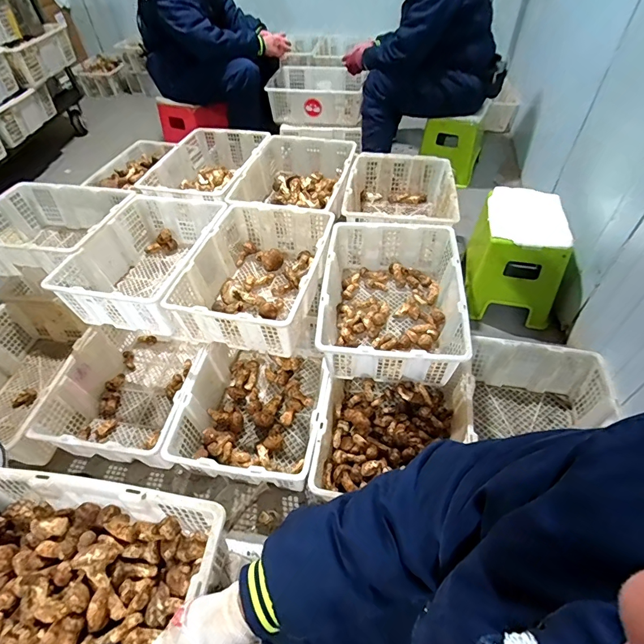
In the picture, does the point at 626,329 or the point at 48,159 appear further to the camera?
the point at 48,159

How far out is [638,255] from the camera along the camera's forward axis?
1.096 metres

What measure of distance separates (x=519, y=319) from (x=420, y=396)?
486mm

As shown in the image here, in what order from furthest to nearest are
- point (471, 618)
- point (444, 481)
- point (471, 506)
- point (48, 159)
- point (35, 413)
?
point (48, 159) > point (35, 413) > point (444, 481) > point (471, 506) > point (471, 618)

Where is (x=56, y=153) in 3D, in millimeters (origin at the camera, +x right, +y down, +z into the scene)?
(-1507, -960, 2248)

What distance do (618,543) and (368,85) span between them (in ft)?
6.185

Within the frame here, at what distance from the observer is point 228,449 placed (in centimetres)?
105.0

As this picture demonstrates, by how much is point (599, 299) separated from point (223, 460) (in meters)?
1.185

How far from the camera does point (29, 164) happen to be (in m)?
1.987

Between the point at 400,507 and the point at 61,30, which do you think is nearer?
the point at 400,507

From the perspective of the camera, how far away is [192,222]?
135.7 centimetres

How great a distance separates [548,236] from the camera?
3.781 ft

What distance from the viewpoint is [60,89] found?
7.266 feet

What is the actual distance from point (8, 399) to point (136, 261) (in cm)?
57.1

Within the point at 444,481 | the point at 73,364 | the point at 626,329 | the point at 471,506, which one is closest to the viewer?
the point at 471,506

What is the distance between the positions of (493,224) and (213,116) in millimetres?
1482

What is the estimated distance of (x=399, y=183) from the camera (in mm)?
1540

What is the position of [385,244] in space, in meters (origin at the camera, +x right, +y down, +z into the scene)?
(0.197, -0.241, 1.236)

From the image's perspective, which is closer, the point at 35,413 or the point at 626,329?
the point at 35,413

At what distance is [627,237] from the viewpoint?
1.075 metres

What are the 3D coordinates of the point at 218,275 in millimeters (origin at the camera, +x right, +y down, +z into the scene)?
(-323, -146, 1238)

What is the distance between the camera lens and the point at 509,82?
2.378 meters

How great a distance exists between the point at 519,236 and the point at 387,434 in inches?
26.91
